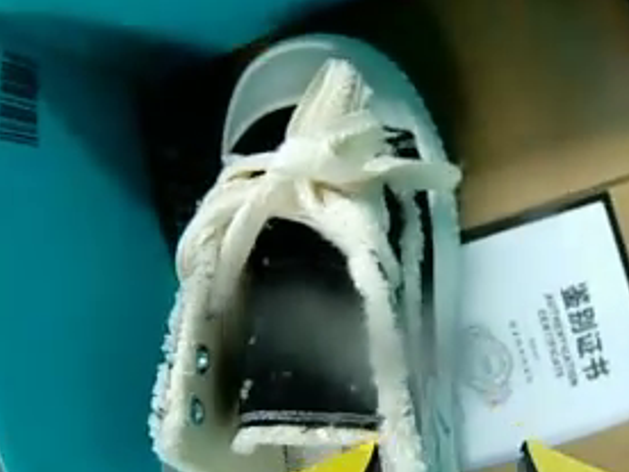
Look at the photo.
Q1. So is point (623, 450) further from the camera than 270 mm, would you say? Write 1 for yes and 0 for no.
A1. 0

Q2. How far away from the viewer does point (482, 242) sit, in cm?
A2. It's 21.4 cm away.

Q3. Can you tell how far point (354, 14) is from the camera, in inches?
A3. 9.5 in or so.

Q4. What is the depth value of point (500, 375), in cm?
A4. Depth: 20.8 cm.

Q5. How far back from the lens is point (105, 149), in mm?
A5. It's 210 mm away.

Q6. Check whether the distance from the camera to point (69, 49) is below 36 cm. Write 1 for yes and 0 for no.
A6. 1

